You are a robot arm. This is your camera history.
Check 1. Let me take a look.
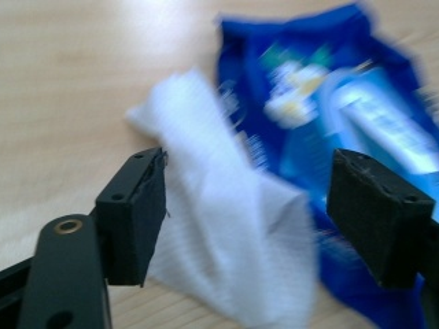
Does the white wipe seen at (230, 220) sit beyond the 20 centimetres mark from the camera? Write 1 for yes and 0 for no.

0

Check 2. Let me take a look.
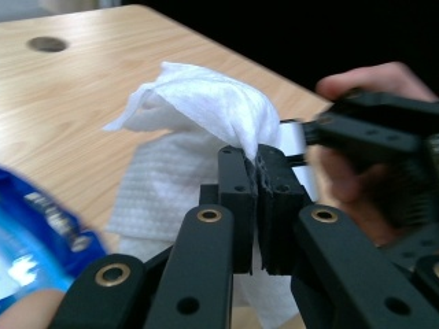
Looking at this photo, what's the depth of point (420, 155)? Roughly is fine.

around 14 centimetres

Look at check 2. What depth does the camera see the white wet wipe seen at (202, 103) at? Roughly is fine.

around 13 centimetres

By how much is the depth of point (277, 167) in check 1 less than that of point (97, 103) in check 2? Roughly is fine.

17 centimetres

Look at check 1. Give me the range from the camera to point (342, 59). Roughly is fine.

around 21 centimetres

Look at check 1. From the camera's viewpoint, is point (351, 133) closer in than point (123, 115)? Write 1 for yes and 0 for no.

1

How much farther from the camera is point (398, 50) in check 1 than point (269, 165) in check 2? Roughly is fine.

11 centimetres

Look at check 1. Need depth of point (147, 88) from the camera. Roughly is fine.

around 19 centimetres

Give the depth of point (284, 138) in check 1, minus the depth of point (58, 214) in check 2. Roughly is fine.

-3 centimetres

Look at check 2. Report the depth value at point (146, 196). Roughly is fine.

around 14 centimetres

